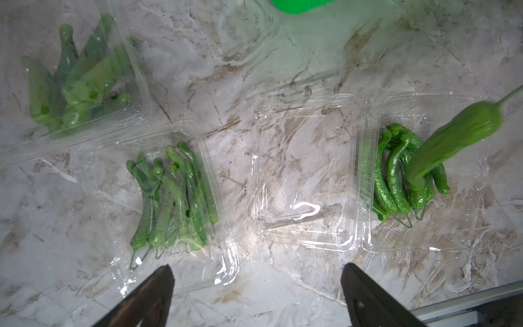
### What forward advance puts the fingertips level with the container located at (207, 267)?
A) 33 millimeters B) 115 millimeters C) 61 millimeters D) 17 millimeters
B)

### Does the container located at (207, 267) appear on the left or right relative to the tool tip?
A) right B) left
B)

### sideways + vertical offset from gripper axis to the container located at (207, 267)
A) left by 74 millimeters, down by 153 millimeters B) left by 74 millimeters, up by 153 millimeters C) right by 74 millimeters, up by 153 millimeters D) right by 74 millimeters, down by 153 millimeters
A)

